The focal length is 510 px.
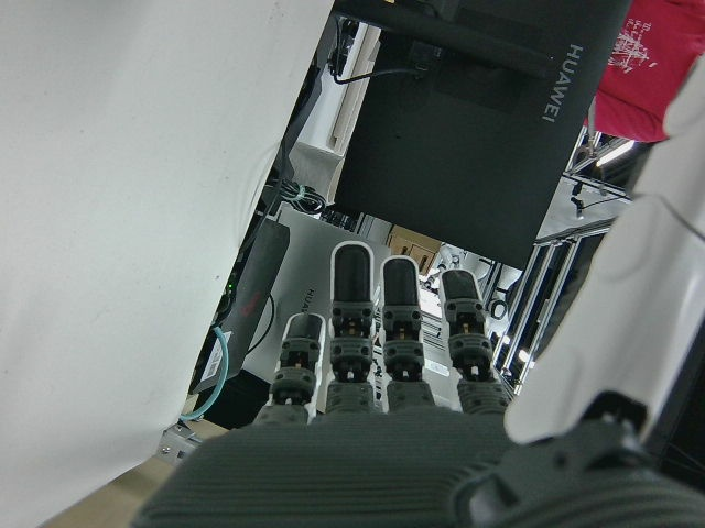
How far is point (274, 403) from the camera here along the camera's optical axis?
17.5cm

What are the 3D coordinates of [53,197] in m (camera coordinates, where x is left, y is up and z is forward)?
(0.165, 0.039, 0.280)

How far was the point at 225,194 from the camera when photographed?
489 millimetres

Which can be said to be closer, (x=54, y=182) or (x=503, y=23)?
(x=54, y=182)

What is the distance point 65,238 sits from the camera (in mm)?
302

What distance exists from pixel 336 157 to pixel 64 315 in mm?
580

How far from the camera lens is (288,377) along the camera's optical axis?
18.3 cm

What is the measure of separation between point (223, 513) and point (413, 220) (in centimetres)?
73.4

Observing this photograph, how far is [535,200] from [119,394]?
59.1 centimetres

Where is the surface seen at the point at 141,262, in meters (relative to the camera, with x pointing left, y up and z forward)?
(0.163, 0.004, 0.392)

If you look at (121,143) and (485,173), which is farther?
(485,173)

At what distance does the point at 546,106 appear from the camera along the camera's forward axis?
0.717m

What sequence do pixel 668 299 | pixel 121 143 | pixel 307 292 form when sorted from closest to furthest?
pixel 668 299
pixel 121 143
pixel 307 292

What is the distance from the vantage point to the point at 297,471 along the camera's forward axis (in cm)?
8.4

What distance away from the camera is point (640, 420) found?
0.075m

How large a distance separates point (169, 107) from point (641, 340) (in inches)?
13.61

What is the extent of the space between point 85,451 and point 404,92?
24.17 inches

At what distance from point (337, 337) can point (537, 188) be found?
24.48 inches

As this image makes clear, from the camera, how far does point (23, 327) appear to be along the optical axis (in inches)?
11.66

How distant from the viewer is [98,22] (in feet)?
0.866

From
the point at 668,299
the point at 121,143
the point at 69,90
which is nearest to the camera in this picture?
the point at 668,299

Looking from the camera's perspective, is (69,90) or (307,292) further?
(307,292)

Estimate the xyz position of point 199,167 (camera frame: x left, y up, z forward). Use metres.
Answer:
(0.127, 0.083, 0.423)
